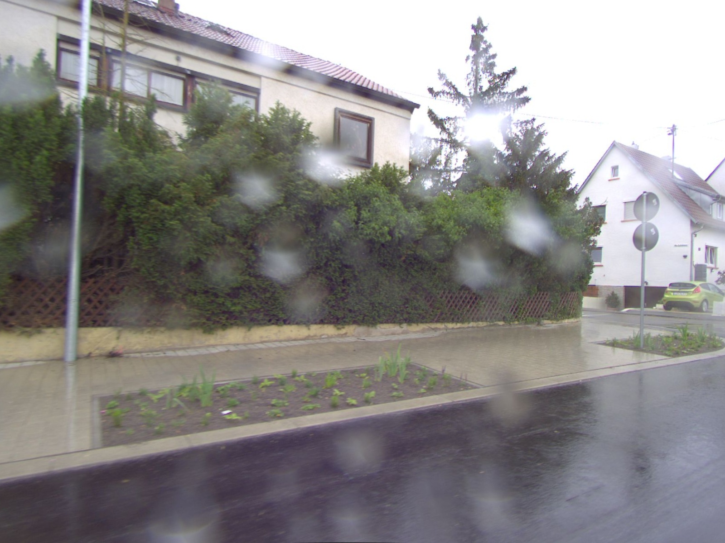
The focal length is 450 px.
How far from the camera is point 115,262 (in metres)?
7.98

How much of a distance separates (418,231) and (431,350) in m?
2.97

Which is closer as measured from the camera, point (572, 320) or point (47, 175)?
point (47, 175)

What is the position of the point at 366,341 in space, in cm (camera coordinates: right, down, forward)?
(9, 149, 987)

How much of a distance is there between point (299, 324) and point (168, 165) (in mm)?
3869

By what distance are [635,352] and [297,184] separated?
25.8ft

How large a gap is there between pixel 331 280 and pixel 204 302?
2.56m

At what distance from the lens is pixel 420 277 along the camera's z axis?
10.3 metres

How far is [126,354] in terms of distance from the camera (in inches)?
287

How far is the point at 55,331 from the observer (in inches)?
271

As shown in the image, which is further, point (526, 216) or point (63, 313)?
point (526, 216)

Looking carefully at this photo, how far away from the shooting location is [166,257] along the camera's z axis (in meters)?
7.25

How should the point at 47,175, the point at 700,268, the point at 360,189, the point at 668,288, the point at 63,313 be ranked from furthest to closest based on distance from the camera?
the point at 700,268 → the point at 668,288 → the point at 360,189 → the point at 63,313 → the point at 47,175

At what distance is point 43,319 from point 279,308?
3871mm

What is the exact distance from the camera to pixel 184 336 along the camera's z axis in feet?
26.0

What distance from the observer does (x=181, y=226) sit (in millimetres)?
7068

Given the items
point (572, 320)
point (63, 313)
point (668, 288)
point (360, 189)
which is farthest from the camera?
point (668, 288)

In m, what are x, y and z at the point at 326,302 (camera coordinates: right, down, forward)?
(-0.77, 0.62, 9.33)

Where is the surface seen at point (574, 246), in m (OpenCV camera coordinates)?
(6.43, -0.72, 13.71)

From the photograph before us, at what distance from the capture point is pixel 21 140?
5985 mm

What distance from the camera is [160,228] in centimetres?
690

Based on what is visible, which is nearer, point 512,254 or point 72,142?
point 72,142

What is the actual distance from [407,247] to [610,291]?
24.2 m
